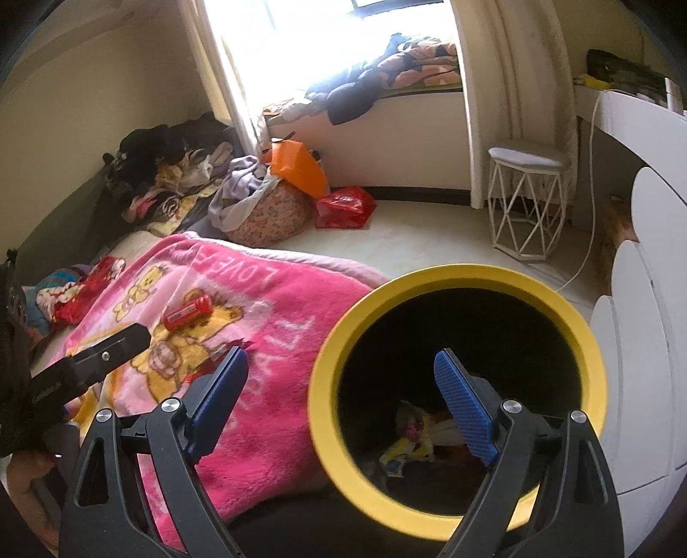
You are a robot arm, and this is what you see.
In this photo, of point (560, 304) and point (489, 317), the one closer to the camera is point (560, 304).
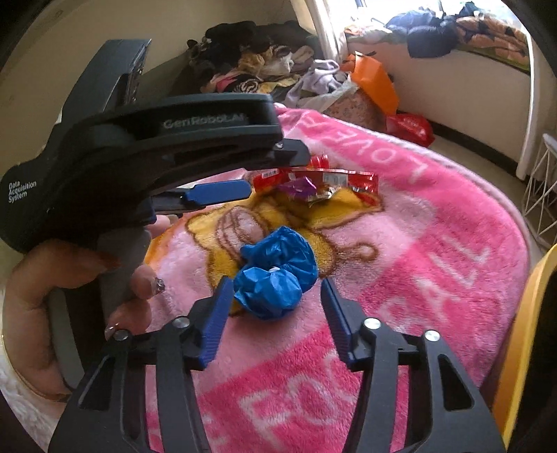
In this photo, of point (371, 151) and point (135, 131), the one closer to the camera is point (135, 131).
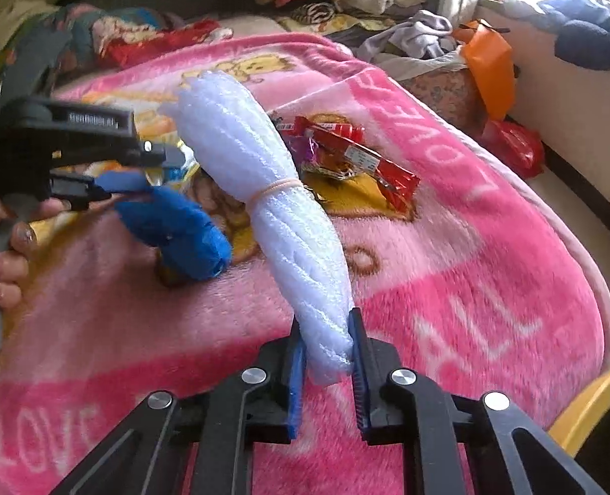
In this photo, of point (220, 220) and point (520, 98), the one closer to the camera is point (220, 220).
